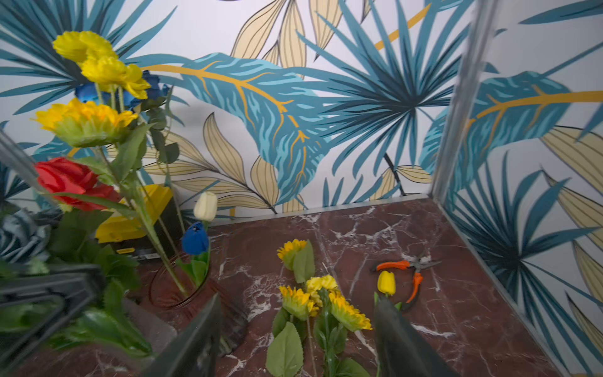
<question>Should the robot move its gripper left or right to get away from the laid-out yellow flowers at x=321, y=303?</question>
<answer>Left</answer>
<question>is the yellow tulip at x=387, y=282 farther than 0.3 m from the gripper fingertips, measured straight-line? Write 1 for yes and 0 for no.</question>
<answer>1</answer>
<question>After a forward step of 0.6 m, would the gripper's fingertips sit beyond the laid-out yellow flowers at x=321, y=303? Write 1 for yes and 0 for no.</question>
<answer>1</answer>
